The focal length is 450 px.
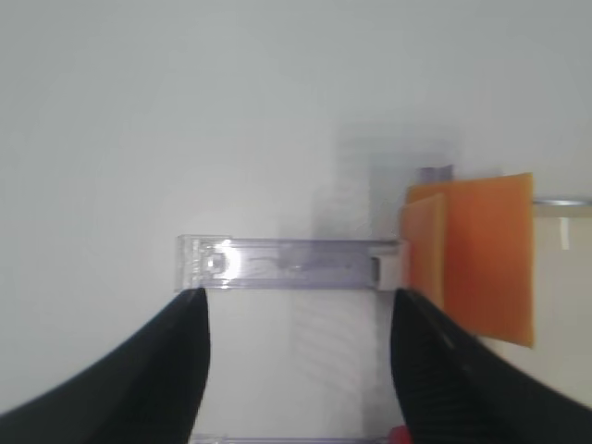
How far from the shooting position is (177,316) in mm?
98

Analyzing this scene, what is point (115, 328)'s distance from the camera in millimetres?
321

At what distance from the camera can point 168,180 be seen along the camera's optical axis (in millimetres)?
321

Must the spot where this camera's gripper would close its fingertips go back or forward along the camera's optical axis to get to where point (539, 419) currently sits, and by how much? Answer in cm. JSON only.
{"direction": "back", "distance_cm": 5.7}

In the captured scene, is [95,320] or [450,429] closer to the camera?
[450,429]

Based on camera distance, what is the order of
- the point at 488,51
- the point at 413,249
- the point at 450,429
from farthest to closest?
the point at 488,51 → the point at 413,249 → the point at 450,429

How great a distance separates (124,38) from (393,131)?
201 mm

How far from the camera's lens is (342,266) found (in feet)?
1.035

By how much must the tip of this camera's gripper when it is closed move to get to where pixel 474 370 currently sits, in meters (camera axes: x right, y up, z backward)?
(0.030, -0.001, 0.042)

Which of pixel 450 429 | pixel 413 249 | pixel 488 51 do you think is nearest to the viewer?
pixel 450 429

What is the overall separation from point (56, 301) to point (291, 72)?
0.230 metres

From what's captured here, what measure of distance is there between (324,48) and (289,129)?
6.2cm

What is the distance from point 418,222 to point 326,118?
0.108 m

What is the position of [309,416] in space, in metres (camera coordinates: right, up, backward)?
(0.009, -0.149, -0.316)

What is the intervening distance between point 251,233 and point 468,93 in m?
0.178

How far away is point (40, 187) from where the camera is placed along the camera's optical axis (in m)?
0.324

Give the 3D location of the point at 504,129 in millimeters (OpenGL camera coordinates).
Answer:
(142, 49, -313)

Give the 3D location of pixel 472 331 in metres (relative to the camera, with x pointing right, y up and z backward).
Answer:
(0.099, -0.073, -0.257)

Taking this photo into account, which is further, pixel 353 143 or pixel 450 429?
pixel 353 143

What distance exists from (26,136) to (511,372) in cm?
34.4

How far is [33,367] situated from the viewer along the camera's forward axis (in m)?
0.321

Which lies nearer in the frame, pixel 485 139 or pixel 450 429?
pixel 450 429

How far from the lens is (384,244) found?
0.313 m

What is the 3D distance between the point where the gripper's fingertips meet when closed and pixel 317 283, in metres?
0.198

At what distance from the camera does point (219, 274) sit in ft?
1.046

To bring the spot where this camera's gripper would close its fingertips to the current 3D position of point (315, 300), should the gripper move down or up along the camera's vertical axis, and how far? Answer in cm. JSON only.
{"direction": "down", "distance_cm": 4.1}

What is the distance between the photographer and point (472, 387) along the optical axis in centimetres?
7.4
